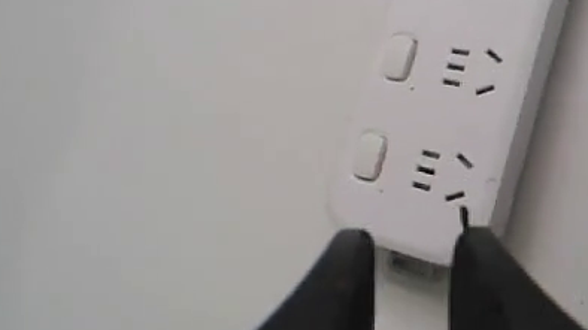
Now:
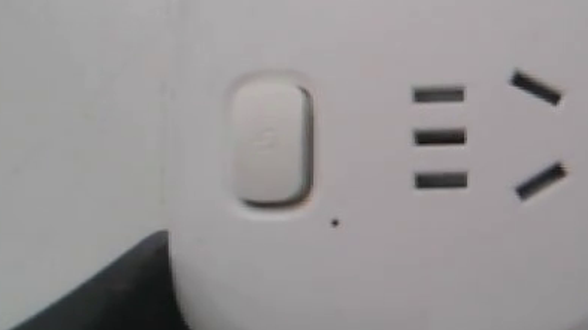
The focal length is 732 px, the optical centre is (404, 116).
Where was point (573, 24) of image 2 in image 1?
[484, 141]
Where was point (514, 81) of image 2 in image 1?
[457, 156]
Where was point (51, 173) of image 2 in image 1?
[313, 154]
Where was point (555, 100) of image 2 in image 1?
[469, 167]
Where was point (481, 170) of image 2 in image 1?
[435, 186]
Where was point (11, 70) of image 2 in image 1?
[307, 108]
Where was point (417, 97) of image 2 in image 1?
[426, 155]
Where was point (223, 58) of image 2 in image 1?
[367, 127]
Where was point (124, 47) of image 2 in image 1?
[350, 107]
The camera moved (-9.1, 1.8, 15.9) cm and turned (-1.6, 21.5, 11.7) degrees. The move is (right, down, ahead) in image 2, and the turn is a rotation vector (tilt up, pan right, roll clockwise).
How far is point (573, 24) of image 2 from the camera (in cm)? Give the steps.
Match in image 1: (484, 141)
Lens distortion: small
With the camera's turn undone = (484, 141) rotated by (1.6, -21.5, -11.7) degrees = (208, 132)
Parallax in x = 208 − 573 = -365 px
Pixels from centre = 208 − 404 = -196 px
Depth = (focal length × move right − pixels from centre × move ahead) ÷ parallax = (732 × (-9.1) − (-196) × 15.9) ÷ (-365) = (-6661.2 − (-3116.4)) ÷ (-365) = -3544.8 ÷ (-365) = 9.7 cm
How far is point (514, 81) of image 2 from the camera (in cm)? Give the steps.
Match in image 1: (457, 156)
Lens distortion: small
With the camera's turn undone = (457, 156) rotated by (1.6, -21.5, -11.7) degrees = (183, 154)
Parallax in x = 183 − 514 = -331 px
Pixels from centre = 183 − 404 = -221 px
Depth = (focal length × move right − pixels from centre × move ahead) ÷ parallax = (732 × (-9.1) − (-221) × 15.9) ÷ (-331) = (-6661.2 − (-3513.9)) ÷ (-331) = -3147.3 ÷ (-331) = 9.5 cm
